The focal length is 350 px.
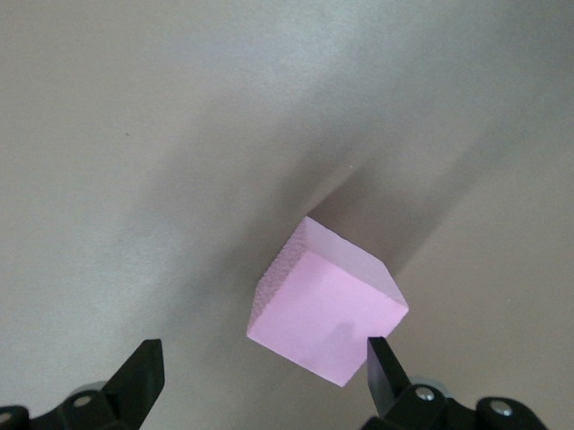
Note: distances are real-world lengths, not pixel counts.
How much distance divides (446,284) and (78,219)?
0.820ft

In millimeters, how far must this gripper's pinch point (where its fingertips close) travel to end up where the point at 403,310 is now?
71

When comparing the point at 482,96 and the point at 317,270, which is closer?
the point at 317,270

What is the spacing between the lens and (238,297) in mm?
242

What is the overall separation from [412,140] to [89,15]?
0.644ft

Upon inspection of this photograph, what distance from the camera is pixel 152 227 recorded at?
228 mm

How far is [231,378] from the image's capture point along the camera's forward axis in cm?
26.3

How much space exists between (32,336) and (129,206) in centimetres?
13.4

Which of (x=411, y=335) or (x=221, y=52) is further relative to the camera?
(x=411, y=335)

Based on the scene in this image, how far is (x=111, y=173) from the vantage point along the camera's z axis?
217 mm

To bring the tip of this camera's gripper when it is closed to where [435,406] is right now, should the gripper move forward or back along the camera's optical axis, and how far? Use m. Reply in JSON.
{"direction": "back", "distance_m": 0.066}

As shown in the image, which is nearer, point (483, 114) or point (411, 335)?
point (483, 114)

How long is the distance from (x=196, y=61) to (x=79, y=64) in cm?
6.8

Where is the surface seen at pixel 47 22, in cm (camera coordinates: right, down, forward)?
(-13.4, -10.8, 19.2)

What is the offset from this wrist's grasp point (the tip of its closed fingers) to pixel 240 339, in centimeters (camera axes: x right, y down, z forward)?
(-2.5, 3.0, 8.9)

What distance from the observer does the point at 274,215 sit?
224 mm

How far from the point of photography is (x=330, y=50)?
0.193 metres

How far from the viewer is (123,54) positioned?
19.6cm

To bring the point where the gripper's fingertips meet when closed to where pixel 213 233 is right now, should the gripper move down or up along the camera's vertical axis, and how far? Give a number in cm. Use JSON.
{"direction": "up", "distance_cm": 4.9}

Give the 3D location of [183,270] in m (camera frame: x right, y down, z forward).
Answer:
(-0.072, 0.037, 0.237)

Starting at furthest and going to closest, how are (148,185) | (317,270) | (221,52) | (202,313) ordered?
(202,313), (148,185), (221,52), (317,270)

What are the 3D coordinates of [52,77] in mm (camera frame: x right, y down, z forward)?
(-138, -81, 201)

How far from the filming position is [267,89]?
20.0cm

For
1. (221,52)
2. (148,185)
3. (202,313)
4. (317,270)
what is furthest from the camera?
(202,313)

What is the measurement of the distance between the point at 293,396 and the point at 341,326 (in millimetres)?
123

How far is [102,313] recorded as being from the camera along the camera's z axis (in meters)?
0.248

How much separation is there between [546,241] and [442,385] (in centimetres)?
12.9
